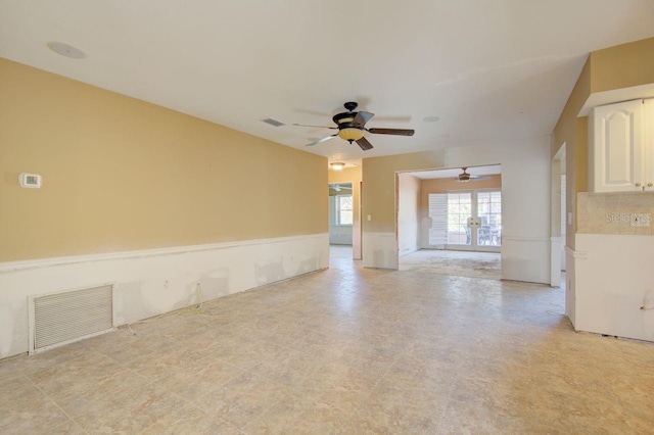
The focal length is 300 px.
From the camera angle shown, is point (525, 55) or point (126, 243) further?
point (126, 243)

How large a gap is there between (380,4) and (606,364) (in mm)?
3334

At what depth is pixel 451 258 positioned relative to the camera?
8.62m

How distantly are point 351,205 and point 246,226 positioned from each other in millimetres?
7551

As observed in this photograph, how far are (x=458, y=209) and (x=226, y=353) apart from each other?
9543 millimetres

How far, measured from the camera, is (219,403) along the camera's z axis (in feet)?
6.56

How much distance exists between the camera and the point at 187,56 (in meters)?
2.64

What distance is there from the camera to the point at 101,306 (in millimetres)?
3176

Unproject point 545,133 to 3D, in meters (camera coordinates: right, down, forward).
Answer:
(3.72, -1.44, 5.11)

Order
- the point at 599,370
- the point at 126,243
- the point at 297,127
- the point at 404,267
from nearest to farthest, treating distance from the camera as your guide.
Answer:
the point at 599,370 < the point at 126,243 < the point at 297,127 < the point at 404,267

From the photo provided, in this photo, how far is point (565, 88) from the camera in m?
3.29

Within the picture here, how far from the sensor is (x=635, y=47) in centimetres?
248

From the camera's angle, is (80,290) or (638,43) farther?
(80,290)

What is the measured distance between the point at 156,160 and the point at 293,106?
6.03ft

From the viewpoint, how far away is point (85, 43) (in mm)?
2438

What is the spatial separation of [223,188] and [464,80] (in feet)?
11.5

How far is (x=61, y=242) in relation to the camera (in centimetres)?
297

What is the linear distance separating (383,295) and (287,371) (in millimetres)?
2542

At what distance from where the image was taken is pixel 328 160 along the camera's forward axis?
731 cm

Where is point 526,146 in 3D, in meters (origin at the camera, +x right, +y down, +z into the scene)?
(3.63, -1.29, 5.44)

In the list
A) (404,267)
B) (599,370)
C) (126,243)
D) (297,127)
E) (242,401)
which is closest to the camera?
(242,401)

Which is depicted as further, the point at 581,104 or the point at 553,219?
the point at 553,219

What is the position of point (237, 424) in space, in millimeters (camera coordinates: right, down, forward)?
(-538, 1244, 1802)
